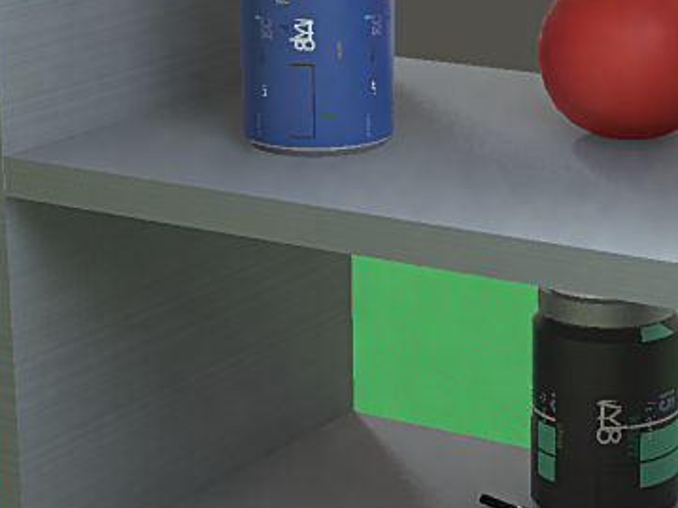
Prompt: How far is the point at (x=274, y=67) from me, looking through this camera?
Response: 96.7 cm

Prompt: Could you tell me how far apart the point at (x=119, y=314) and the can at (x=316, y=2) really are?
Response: 19.9 cm

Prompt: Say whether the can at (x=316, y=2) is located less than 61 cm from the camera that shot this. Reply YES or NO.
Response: NO

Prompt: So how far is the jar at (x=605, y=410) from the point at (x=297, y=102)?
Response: 22.0 cm

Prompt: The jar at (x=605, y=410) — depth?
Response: 106.8 cm

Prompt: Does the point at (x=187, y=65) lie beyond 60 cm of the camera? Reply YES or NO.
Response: YES

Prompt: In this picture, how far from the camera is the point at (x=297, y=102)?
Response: 96.8 cm

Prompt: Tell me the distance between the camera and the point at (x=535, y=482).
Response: 110.6 cm

